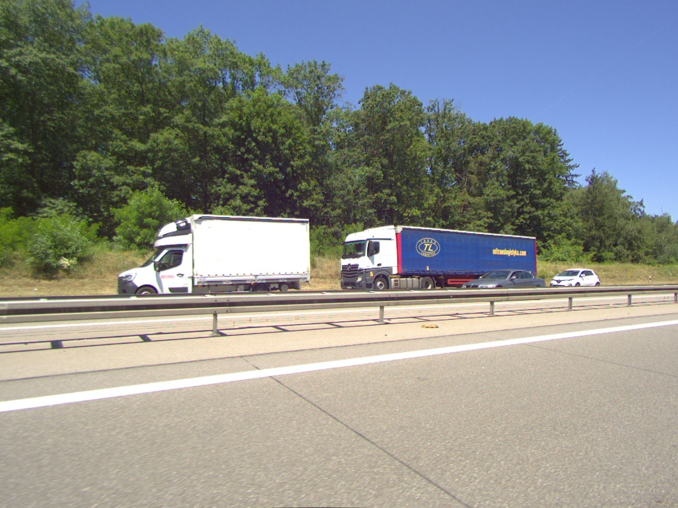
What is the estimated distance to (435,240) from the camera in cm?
2713

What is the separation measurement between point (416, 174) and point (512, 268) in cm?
2661

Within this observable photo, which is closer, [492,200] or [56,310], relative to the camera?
[56,310]

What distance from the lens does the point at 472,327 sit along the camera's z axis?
8.86m

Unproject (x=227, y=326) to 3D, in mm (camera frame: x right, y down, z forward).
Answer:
(-2315, 1434, 8539)

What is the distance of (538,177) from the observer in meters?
66.6

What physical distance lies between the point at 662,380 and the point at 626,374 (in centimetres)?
37

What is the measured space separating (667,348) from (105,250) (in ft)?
92.3

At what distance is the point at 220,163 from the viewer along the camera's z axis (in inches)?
1613

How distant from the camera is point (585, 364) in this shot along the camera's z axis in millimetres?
6154

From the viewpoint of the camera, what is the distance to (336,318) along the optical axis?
9.74 metres

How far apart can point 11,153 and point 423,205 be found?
4362cm

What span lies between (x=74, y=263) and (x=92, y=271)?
1.02 metres

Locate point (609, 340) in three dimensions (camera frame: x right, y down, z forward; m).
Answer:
(5.01, 1.55, 7.94)

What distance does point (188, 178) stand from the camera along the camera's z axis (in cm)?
4439

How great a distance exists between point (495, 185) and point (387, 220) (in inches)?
763

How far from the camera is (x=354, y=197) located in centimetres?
4949

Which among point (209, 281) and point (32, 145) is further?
point (32, 145)

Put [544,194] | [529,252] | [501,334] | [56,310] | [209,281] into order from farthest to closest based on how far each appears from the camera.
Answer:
1. [544,194]
2. [529,252]
3. [209,281]
4. [501,334]
5. [56,310]

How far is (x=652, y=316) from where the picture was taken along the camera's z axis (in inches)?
465

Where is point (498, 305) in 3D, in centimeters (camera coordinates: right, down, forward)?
(518, 161, 1376)

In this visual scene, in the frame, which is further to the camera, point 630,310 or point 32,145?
point 32,145

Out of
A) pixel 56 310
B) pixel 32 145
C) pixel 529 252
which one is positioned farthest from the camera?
pixel 32 145
